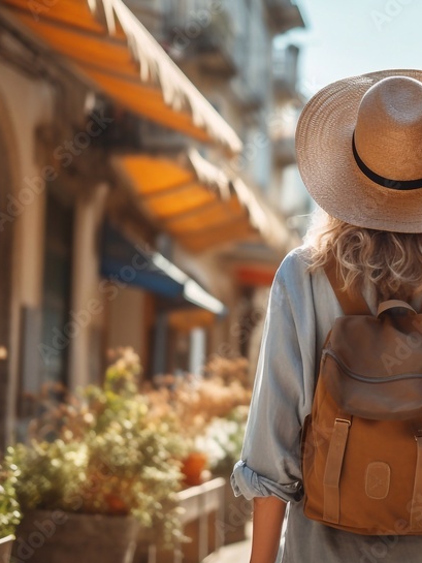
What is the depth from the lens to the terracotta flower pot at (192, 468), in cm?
676.2
